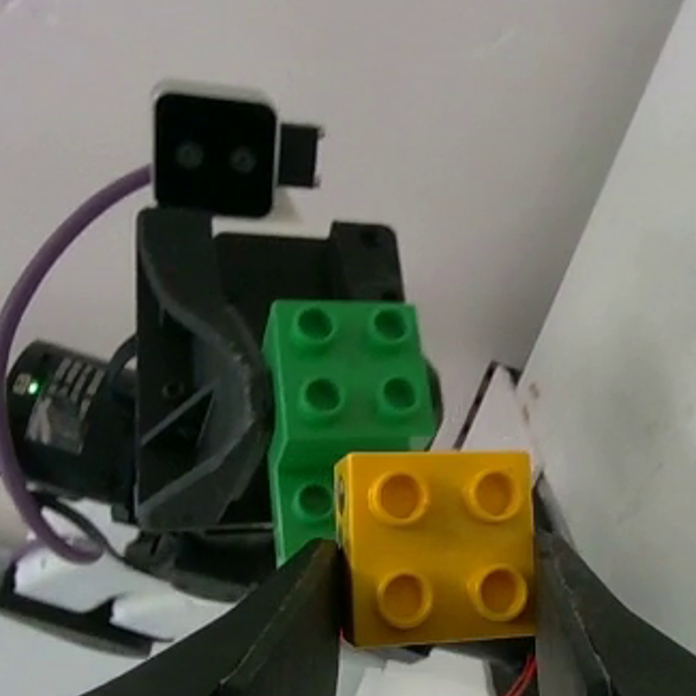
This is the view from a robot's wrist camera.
If this image were a map with north pointing up, which of the green brick seen at (x=350, y=371) or the yellow brick seen at (x=435, y=523) would lie further north? the green brick
Treating the picture as a map oriented with north at the top, which is further south: the yellow brick seen at (x=435, y=523) or the green brick seen at (x=350, y=371)? the yellow brick
